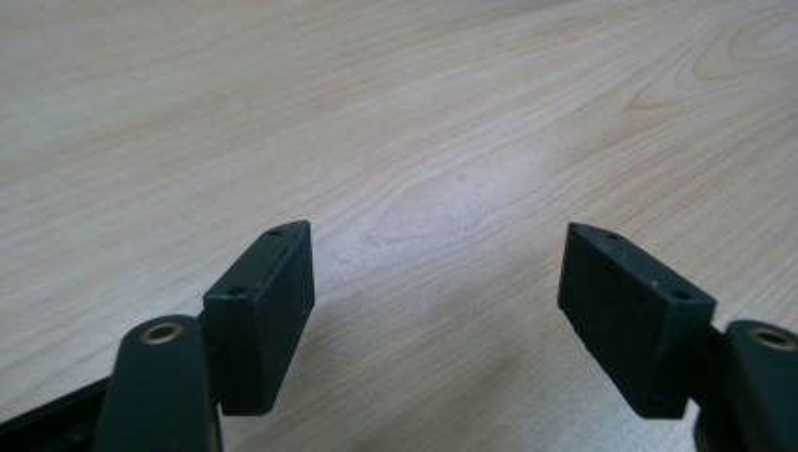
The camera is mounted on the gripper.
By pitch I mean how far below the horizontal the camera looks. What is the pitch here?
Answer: 59°
